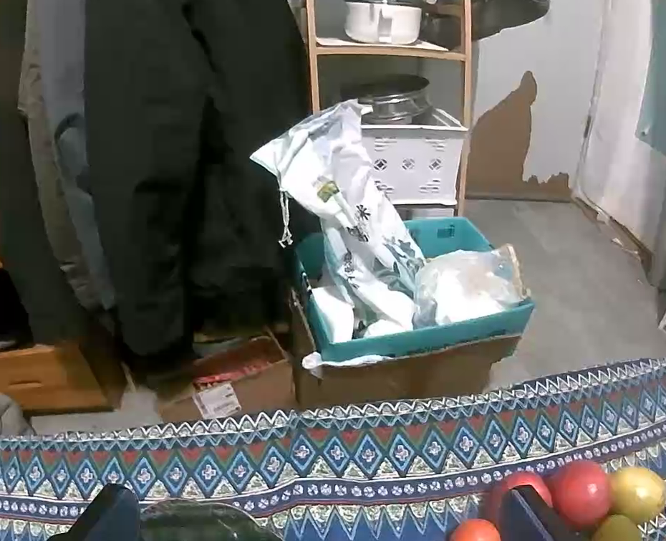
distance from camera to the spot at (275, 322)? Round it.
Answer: Maybe 90 cm.
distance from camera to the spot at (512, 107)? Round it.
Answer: Maybe 159 cm.
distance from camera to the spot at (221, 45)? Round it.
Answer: Maybe 53 cm.
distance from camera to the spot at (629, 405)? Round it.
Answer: Maybe 46 cm.
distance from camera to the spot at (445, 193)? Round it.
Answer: Maybe 85 cm.
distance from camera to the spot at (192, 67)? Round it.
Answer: Maybe 51 cm.
